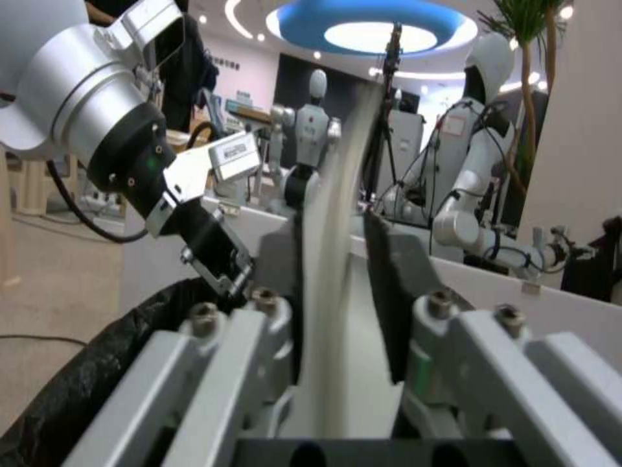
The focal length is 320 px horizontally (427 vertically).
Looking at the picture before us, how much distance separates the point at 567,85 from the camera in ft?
5.656

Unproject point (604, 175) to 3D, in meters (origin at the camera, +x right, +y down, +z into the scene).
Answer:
(1.353, -0.198, 1.453)

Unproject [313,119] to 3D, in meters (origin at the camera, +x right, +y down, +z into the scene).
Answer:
(0.012, -0.685, 2.543)

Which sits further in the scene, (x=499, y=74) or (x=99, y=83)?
(x=499, y=74)

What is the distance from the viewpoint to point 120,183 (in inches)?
10.33

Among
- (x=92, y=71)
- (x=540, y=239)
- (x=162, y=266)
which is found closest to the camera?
(x=92, y=71)

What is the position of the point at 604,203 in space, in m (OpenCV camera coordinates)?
(1.334, -0.098, 1.436)

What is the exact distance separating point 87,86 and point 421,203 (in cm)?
132.9

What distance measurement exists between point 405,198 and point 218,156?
128.2cm

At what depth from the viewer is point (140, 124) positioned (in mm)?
256

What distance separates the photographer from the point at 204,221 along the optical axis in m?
0.276

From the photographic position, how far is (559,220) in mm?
1639

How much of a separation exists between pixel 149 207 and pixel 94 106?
7.0 cm

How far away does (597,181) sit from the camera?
148.1cm

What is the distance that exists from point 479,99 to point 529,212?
867 mm

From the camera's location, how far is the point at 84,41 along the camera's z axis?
24.7 cm

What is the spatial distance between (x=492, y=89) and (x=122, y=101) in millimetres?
1399

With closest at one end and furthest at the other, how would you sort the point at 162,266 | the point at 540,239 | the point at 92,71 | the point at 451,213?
the point at 92,71
the point at 162,266
the point at 451,213
the point at 540,239

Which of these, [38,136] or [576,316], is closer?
[38,136]

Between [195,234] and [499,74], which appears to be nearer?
[195,234]

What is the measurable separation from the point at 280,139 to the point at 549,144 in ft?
6.019

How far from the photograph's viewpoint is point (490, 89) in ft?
4.188

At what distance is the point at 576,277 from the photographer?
1.406 metres
